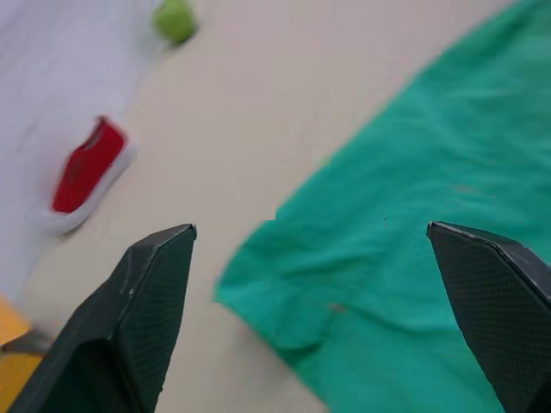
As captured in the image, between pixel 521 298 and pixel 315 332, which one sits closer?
pixel 521 298

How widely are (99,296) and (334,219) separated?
19.8cm

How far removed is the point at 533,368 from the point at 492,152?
0.690 feet

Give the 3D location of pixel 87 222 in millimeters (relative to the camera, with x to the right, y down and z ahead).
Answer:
(-288, 26, 512)

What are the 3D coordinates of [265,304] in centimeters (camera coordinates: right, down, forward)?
(-0.7, 6.5, 22.3)

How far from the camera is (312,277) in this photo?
23.2 centimetres

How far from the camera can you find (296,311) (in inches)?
8.82

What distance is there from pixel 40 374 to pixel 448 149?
0.863ft

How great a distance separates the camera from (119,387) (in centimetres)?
6.3

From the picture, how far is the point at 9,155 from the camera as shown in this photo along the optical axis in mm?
443

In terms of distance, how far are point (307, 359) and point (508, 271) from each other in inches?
6.69

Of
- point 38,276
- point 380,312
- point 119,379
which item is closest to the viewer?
point 119,379

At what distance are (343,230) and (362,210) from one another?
2.1 cm

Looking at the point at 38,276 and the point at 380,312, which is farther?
the point at 38,276

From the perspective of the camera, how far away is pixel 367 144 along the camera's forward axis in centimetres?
27.2

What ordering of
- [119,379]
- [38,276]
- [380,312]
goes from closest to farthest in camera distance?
[119,379]
[380,312]
[38,276]

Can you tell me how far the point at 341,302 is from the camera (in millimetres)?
219

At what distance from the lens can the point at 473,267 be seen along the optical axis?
79 millimetres

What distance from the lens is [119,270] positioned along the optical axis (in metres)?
0.069

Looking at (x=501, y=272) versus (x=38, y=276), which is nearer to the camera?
(x=501, y=272)

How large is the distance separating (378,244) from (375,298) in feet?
0.116

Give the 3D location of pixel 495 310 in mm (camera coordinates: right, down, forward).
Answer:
(47, 22, 72)

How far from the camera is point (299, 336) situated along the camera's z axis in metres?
0.215
